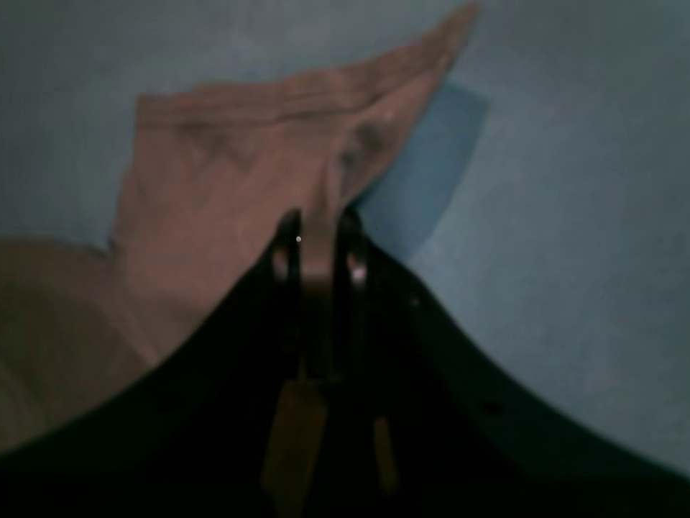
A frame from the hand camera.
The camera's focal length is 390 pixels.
The spot at pixel (388, 189) is it farther from camera than the spot at pixel (60, 91)?
Answer: no
How much further from the camera does the spot at pixel (440, 254) appear to be than the spot at pixel (629, 147)? (in millimeters) Use a full sentence.
Answer: The additional distance from the camera to the spot at pixel (440, 254), beyond the spot at pixel (629, 147), is 25 millimetres.
Depth reading at the spot at pixel (178, 75)? (in millimeters) Use a full sentence.
Answer: From the lens, the spot at pixel (178, 75) is about 184 millimetres away.
Between the spot at pixel (178, 75) and the spot at pixel (60, 91), what's the distance? (in millimeters) Use a full sentence.
Answer: From the spot at pixel (178, 75) to the spot at pixel (60, 91) it is 118 millimetres.
What is the depth value of the spot at pixel (461, 25)? (in millimeters) Use a full sentence.
Answer: The photo places the spot at pixel (461, 25) at a depth of 120 millimetres.
